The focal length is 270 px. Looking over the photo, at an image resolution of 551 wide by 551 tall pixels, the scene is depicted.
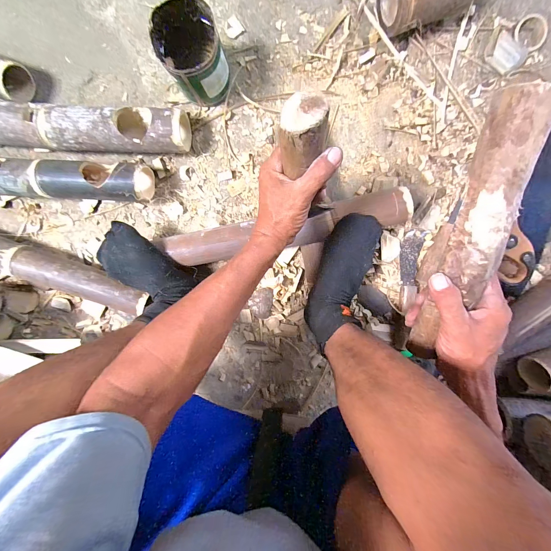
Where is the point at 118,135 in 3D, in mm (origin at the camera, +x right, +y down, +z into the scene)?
(-268, -239, 453)

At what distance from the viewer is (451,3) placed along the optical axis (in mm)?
410

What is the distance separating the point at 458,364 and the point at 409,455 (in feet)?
0.456

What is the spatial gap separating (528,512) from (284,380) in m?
0.488

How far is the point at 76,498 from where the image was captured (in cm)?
16.9

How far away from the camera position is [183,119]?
485mm

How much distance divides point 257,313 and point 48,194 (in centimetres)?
45.1

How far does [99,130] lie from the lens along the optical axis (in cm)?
44.9

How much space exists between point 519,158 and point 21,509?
0.438 metres

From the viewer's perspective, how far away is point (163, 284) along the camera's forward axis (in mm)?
459

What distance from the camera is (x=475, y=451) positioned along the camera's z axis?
0.562ft

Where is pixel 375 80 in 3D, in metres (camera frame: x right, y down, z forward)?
(0.181, -0.352, 0.474)

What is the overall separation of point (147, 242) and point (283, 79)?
390 mm

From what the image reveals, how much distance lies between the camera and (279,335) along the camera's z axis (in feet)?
1.890

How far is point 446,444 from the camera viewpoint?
0.184 metres

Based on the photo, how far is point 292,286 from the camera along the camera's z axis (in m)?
0.545

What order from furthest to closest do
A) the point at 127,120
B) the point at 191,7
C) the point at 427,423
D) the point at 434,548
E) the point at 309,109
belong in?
the point at 127,120 > the point at 191,7 > the point at 309,109 > the point at 427,423 > the point at 434,548

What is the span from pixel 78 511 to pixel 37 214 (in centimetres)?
59.9

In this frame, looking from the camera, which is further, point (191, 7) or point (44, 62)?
point (44, 62)

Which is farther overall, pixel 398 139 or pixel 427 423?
pixel 398 139

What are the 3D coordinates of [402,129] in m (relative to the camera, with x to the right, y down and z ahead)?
(0.237, -0.273, 0.491)

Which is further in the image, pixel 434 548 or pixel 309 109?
pixel 309 109

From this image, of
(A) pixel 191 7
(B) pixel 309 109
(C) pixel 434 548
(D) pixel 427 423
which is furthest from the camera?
(A) pixel 191 7
